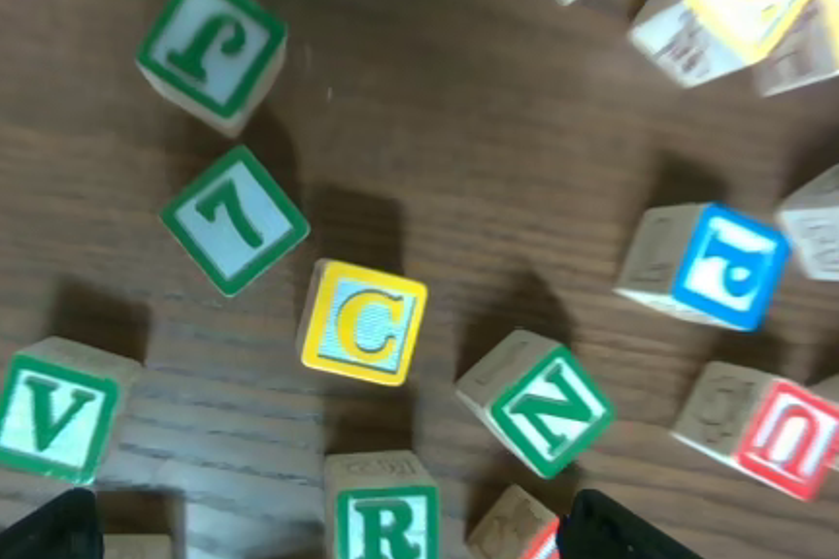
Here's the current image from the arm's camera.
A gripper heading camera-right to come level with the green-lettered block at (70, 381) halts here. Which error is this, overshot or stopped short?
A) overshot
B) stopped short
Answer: A
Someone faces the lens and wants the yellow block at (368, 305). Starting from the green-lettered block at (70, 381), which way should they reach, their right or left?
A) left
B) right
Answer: A
